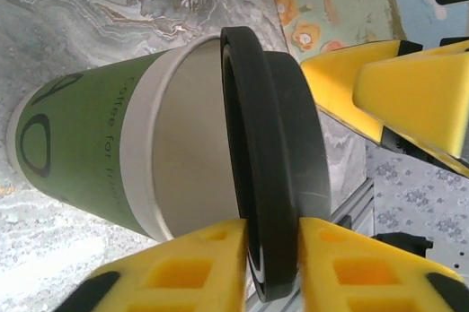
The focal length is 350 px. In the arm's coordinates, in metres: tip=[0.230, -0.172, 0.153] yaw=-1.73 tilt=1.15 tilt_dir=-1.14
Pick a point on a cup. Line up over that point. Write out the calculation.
Cup: pixel (122, 140)
Where the gripper would land: (120, 213)
Offset right in the image ≈ -0.013 m
Offset up in the image ≈ 0.025 m
Image right, in the arm's axes = (cos(yaw), sin(yaw)) = (cos(-1.73), sin(-1.73)) = (-0.159, -0.987)
Image up, in the arm's axes = (-sin(yaw), cos(yaw)) = (0.987, -0.159)
Move = offset right * image right + offset up * image up = -0.013 * (-0.159, -0.987) + 0.025 * (0.987, -0.159) = (0.027, 0.009) m
Goal = tip + move = (0.230, -0.172) + (0.027, 0.009) = (0.257, -0.163) m
Length of the move = sqrt(0.027^2 + 0.009^2) = 0.028 m
Lined up already (within 0.02 m)? 0.028 >= 0.02, so no
